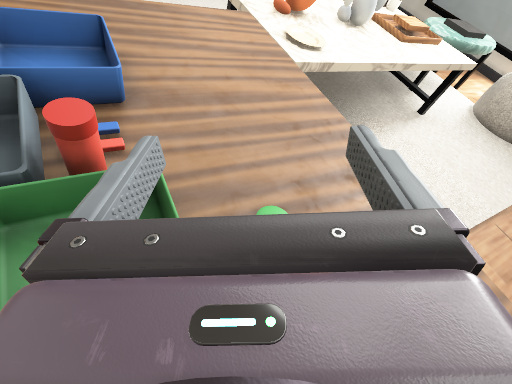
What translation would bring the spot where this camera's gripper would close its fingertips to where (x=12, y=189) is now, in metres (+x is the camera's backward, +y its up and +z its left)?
(-0.036, -0.026, 0.177)

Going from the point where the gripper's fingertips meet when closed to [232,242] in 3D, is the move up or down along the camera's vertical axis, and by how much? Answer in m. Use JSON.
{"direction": "down", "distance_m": 0.041}

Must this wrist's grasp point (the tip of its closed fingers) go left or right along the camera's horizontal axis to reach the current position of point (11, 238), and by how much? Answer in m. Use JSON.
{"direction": "left", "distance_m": 0.196}

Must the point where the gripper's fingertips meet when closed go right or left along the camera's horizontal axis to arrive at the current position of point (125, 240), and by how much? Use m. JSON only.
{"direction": "left", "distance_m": 0.034}

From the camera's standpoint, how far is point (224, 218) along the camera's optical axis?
0.08 meters

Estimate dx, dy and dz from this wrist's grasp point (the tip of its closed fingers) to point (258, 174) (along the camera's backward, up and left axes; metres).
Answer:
(-0.177, -0.006, -0.005)

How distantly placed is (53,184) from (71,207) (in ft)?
0.11

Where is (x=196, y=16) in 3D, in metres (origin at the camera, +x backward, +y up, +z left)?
(-0.563, 0.367, 0.124)

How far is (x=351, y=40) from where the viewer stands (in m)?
1.57

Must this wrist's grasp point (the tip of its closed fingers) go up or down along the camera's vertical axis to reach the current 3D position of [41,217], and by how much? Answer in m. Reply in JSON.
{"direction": "down", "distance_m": 0.050}

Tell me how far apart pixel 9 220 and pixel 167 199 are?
0.415ft

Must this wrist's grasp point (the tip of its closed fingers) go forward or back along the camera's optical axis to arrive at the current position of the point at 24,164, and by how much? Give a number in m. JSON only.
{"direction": "forward", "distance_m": 0.048}

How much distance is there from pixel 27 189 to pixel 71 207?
4.0 cm

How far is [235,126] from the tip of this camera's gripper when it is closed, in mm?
232

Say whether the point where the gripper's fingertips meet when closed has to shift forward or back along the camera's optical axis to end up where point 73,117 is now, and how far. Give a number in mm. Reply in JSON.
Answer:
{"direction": "forward", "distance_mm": 43}

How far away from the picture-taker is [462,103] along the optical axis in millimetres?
2745

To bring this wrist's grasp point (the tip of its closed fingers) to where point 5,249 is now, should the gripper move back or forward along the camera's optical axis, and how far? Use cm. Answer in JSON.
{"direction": "forward", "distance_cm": 5.0}

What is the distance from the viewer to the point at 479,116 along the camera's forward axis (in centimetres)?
256.1

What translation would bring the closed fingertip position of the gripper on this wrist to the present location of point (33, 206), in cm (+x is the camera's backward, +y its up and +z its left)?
(-5.7, -4.0, 17.9)

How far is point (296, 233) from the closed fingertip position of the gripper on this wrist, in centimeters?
9.8
